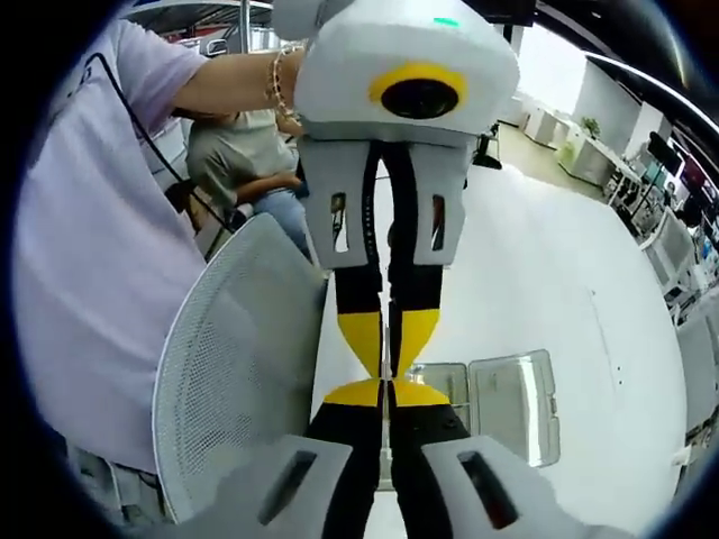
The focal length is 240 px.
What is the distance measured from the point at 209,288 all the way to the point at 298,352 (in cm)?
15.6

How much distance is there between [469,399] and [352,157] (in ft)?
0.918

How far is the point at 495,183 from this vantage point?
622mm

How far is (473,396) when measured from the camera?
252 mm

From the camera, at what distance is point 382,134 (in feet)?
0.278

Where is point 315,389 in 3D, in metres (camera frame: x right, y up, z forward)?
(-0.085, -0.155, 0.286)

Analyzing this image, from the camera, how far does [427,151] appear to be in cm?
9.9

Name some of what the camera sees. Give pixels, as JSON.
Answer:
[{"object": "lilac shirt", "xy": [84, 258]}]

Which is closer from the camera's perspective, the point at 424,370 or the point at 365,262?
the point at 365,262

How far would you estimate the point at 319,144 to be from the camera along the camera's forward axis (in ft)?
0.297

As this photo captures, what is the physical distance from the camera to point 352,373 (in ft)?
0.997

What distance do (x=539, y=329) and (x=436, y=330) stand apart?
0.202 meters

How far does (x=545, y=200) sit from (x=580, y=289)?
35.1 centimetres

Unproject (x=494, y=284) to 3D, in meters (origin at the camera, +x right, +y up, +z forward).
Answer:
(0.216, -0.019, 0.402)

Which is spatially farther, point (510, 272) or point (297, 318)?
point (510, 272)

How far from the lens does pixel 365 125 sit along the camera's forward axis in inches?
3.02

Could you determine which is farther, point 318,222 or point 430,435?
point 318,222

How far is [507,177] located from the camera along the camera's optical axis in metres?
0.657
